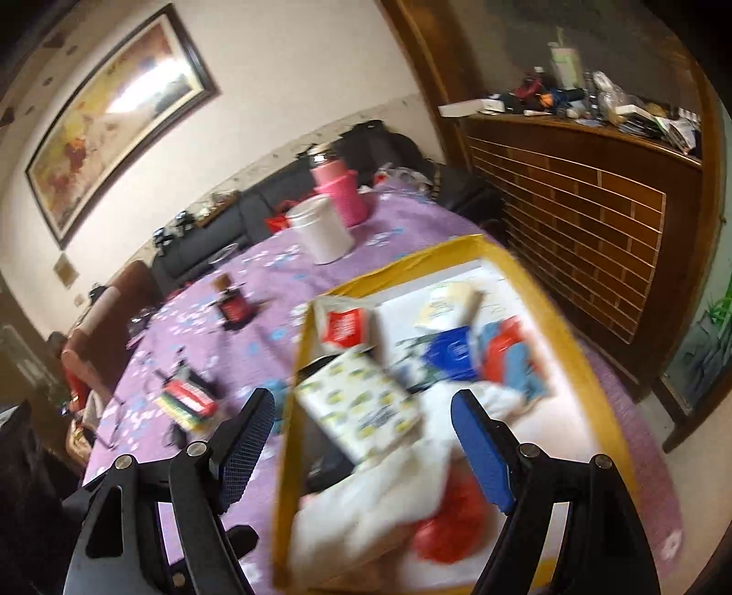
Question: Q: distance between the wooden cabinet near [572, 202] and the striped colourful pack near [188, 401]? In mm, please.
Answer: Approximately 1012 mm

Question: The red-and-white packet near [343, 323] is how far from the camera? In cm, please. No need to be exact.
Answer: Approximately 30 cm

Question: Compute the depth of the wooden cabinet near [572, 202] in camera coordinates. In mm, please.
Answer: Approximately 617 mm

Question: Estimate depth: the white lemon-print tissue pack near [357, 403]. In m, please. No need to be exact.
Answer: Approximately 0.18 m

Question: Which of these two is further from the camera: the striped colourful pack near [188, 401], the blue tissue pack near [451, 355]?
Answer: The striped colourful pack

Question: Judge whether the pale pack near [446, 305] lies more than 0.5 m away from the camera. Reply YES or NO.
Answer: NO

